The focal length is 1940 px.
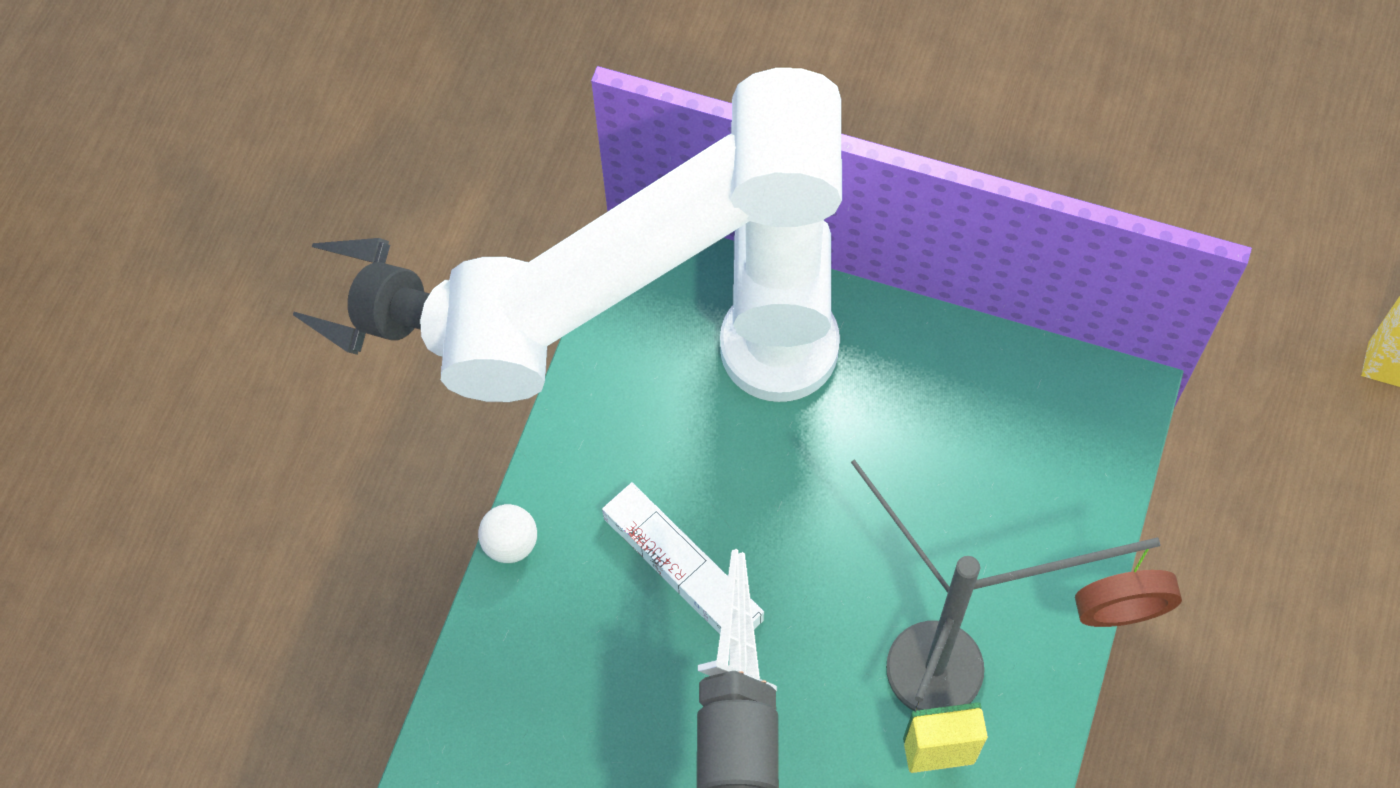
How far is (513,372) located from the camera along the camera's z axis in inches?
78.99

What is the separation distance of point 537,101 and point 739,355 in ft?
4.140

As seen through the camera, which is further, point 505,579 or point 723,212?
point 505,579

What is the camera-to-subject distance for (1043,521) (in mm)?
2245

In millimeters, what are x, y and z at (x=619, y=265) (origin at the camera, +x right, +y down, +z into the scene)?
(-81, -130, 1956)

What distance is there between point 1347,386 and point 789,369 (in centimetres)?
129.5

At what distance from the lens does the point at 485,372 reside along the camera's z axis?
200.8 centimetres

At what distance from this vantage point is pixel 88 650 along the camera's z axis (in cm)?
302.2

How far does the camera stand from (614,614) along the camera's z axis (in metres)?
2.208

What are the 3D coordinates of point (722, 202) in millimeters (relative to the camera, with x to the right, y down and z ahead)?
(22, -189, 1913)

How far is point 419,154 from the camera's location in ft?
11.098

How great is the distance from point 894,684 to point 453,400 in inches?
49.02

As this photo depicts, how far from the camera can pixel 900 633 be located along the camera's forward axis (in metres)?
2.181

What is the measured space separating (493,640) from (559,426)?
0.892ft

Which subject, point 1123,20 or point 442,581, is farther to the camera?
point 1123,20

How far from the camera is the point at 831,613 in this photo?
86.77 inches

